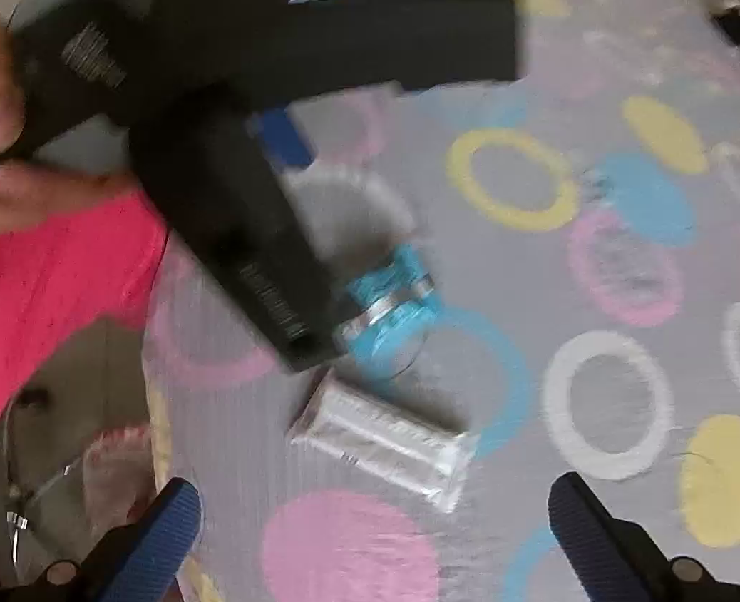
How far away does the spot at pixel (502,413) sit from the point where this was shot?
10.3 inches.
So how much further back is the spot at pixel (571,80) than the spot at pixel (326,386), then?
5.6 inches.
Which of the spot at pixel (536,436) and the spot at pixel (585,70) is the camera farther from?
The spot at pixel (585,70).
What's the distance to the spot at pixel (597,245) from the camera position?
12.3 inches.
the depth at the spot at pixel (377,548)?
8.9 inches.
